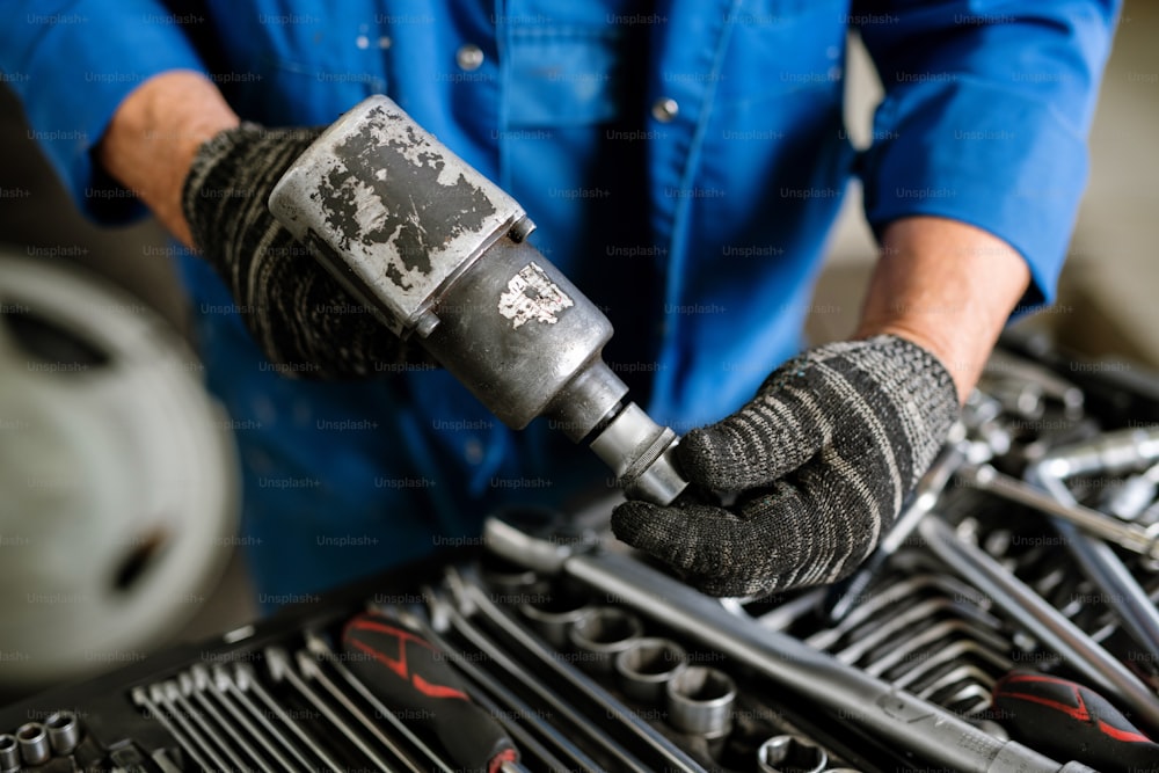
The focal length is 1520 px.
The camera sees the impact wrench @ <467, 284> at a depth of 66 cm.
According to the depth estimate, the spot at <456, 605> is 79 cm from the camera.
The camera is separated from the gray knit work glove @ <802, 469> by 69 cm.
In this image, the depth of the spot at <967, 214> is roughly 81 cm.
